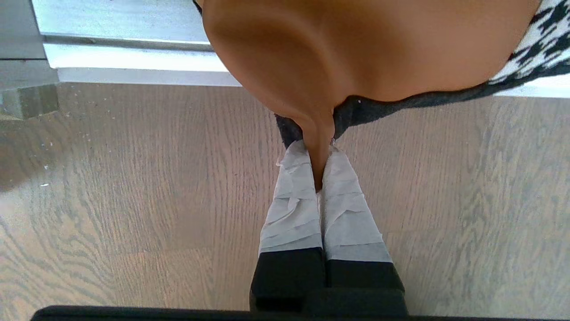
**How far would I have to move to get from pixel (81, 228) to pixel (62, 136) in a straight line in centimetres?**
11.7 cm.

**Check whether the distance from the camera to pixel (62, 136) exceeds 50 cm.**
No.

**what is distance between pixel (374, 90) and pixel (501, 268)
In centimetres, please.**
54.9 cm.

**Which is the far one, pixel (123, 253) or pixel (308, 60)?**
Pixel (123, 253).

